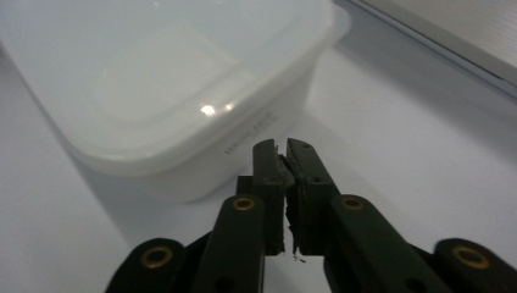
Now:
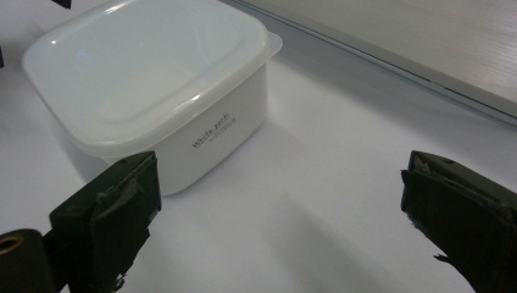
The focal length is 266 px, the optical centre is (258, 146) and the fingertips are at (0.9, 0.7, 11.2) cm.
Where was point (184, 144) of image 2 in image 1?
[217, 152]
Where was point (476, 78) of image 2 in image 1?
out of view
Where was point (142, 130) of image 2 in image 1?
[165, 142]
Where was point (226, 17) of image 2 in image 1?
out of view
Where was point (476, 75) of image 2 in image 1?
out of view
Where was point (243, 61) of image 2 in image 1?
[302, 47]
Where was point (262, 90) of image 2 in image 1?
[310, 81]
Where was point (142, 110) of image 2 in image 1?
[163, 111]
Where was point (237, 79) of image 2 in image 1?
[292, 73]
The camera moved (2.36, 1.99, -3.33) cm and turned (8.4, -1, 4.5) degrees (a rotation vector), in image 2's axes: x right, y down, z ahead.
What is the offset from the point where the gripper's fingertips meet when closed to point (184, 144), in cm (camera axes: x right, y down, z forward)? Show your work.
Same point in image 1: (217, 152)
Lens distortion: small
Corrected for the turn = (217, 152) rotated by (-8.4, 1, -4.5) degrees = (223, 194)
Shift in y = 194 - 144 = 50 px
Pixels from centre = 194 - 146 = 48 px
Depth = (focal length · move down - pixels from centre · move ahead) / shift = (266 · 1.99 - 48 · (-3.33)) / 50 = (529.34 - (-159.84)) / 50 = 689.18 / 50 = 13.8 cm
Right of the camera = (x - centre x) · depth / focal length = (184 - 258) · 13.8 / 266 = -3.8 cm
Down from the camera = (y - centre y) · depth / focal length = (144 - 146) · 13.8 / 266 = -0.1 cm
Offset = (right, down, depth) - fingertips = (-3.8, -0.1, 13.8) - (0.9, 0.7, 11.2) = (-4.7, -0.8, 2.6) cm
Between the fingers? no
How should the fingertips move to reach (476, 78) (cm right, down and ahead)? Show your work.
Same point in image 1: out of view, so can't triangulate
Estimated depth ≈ 17.7 cm
Right of the camera ≈ 14.7 cm
Down from the camera ≈ -4.5 cm
Offset = (right, down, depth) - fingertips = (14.7, -4.5, 17.7) - (0.9, 0.7, 11.2) = (13.8, -5.2, 6.5) cm
Between the fingers? no
